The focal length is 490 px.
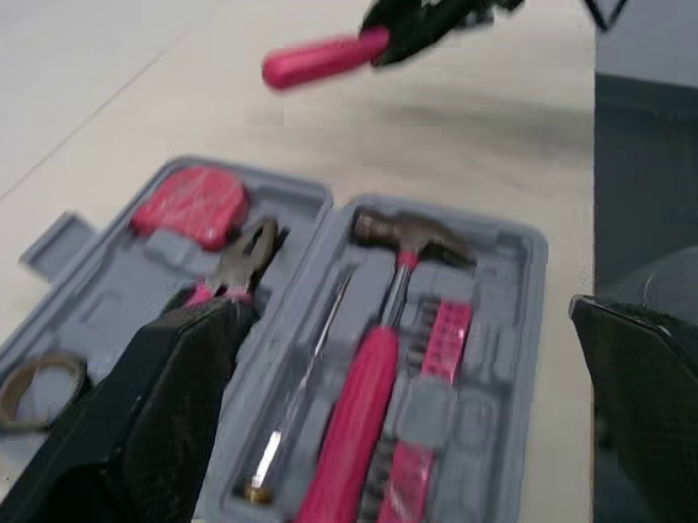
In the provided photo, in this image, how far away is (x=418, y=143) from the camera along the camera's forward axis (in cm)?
36.4

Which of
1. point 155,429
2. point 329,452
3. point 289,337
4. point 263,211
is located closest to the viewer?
point 155,429

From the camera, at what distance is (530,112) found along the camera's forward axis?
38.6 cm

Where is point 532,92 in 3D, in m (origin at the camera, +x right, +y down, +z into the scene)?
(0.156, -0.143, 0.404)

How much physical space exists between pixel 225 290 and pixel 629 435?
212 millimetres

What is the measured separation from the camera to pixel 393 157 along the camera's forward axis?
1.160 feet

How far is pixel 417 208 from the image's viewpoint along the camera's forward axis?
285 millimetres

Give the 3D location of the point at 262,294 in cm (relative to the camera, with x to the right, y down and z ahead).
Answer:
(-4.6, 1.7, 25.8)

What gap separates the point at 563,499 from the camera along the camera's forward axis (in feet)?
0.661

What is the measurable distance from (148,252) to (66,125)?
0.626 ft

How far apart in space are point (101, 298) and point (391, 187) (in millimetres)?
192

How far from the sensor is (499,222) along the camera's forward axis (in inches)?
10.80

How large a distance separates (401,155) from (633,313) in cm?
28.6

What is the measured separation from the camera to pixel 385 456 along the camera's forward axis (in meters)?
0.205

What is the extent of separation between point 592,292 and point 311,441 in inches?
7.01

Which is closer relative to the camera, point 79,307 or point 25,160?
point 79,307

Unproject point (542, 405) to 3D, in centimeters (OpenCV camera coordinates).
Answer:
(9.3, 7.0, 22.8)

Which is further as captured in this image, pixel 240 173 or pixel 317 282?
pixel 240 173

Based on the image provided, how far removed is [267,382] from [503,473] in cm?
10.6

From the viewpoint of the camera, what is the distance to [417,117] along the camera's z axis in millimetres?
385

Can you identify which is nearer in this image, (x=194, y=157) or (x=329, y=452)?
(x=329, y=452)

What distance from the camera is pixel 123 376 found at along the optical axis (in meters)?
0.067

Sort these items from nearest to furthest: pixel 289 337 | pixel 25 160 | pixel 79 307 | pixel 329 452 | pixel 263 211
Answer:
pixel 329 452 → pixel 289 337 → pixel 79 307 → pixel 263 211 → pixel 25 160
